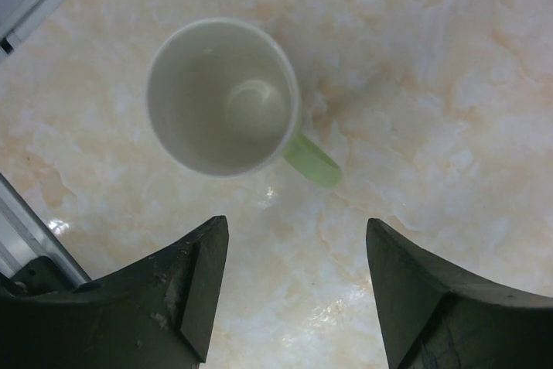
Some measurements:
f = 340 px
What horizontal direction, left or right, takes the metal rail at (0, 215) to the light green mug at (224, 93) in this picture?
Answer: right
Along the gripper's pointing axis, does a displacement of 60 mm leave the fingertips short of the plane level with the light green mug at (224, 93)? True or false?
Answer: true
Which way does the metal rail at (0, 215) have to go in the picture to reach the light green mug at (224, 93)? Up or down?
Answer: up
